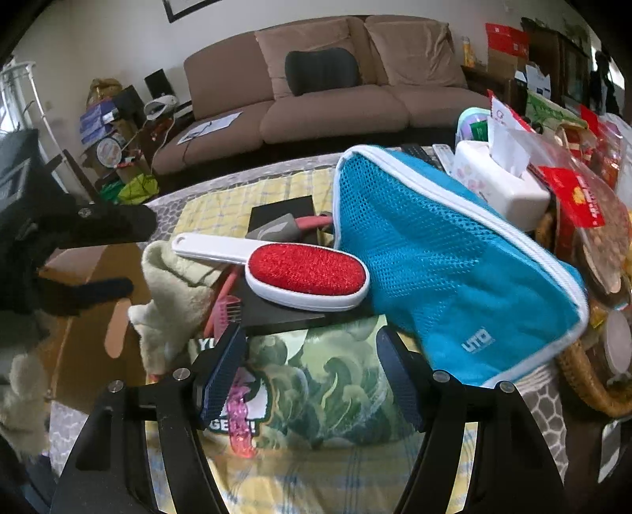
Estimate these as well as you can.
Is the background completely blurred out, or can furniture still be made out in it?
Furniture can be made out
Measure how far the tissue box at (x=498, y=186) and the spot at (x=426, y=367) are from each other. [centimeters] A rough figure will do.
34 centimetres
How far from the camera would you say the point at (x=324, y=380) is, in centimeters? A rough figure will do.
20 centimetres
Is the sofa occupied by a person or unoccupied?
Unoccupied
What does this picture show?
A robot gripper faces a cluttered table holding a red-and-white lint brush, a blue mesh pouch, a cloth and other household items, with a brown sofa in the background.
